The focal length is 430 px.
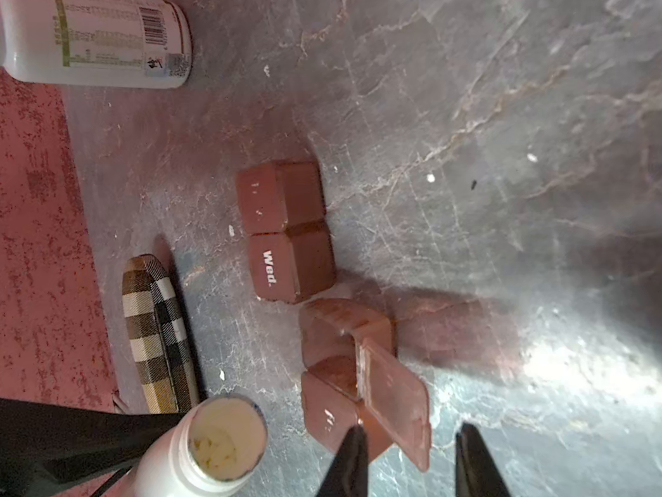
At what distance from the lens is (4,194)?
0.67m

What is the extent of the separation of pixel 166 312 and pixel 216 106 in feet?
0.56

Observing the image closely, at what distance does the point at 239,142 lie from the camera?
0.25 metres

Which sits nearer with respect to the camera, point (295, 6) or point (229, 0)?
point (295, 6)

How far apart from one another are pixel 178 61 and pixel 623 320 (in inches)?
10.77

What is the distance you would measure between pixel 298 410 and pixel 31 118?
641 mm

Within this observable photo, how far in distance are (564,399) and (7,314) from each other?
2.439 ft

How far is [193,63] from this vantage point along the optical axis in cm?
28.1

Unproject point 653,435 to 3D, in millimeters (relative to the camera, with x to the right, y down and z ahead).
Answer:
(83, 45, 101)

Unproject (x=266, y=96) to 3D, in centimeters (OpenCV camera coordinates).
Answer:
(-3.1, -7.2, 21.9)

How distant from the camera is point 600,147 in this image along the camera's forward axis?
3.78 inches

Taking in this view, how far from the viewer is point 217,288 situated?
32.0 cm

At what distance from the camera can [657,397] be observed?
9.8cm

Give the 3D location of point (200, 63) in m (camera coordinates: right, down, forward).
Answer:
(-0.077, -0.108, 0.272)

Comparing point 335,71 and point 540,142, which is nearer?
point 540,142

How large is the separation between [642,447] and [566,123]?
82mm

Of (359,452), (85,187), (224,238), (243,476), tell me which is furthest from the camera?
(85,187)

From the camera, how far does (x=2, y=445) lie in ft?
0.55

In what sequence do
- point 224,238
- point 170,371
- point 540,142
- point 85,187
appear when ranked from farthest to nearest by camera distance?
point 85,187
point 170,371
point 224,238
point 540,142

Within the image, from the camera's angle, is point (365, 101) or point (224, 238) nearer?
point (365, 101)

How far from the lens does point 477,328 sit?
140 millimetres

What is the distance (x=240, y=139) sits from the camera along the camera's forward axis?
0.821ft

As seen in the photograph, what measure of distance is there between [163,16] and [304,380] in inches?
8.41
